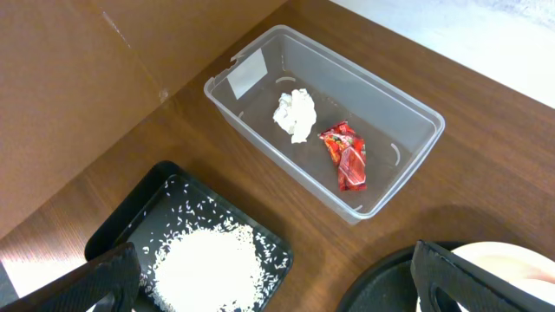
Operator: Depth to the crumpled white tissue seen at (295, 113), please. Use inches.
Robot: 19 in.
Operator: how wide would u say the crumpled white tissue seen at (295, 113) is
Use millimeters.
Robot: Best guess: 76 mm.
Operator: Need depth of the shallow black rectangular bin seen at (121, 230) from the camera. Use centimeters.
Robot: Maybe 45 cm.
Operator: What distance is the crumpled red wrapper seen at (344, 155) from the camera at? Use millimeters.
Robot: Maybe 440 mm.
